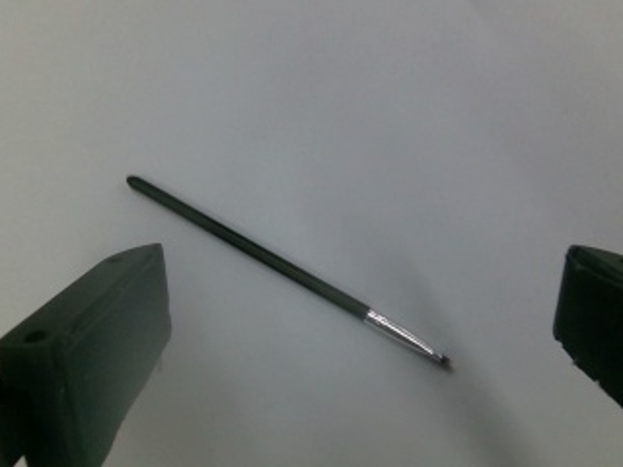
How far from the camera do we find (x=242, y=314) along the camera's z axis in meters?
0.165

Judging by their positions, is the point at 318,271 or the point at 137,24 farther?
the point at 137,24

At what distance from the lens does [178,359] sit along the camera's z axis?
0.163 m

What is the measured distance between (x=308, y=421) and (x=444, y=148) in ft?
0.393

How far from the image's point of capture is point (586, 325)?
3.24 inches

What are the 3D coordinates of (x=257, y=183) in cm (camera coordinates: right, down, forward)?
(-2.2, -2.1, 17.8)

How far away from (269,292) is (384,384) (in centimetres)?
5.5

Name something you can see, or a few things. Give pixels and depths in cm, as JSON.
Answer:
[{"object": "silver ferrule", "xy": [398, 331], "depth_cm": 15.8}]

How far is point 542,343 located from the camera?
0.499 feet

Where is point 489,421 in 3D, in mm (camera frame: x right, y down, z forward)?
(63, 67, 148)

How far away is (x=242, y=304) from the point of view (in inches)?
6.56

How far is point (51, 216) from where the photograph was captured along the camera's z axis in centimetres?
18.3

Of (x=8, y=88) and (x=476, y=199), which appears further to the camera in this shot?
(x=8, y=88)

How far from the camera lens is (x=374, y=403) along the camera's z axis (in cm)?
15.3

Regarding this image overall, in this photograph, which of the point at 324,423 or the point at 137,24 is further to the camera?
the point at 137,24

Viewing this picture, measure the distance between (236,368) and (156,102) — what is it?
0.402ft

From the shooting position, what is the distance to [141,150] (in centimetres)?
18.7

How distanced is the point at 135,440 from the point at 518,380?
0.142 meters
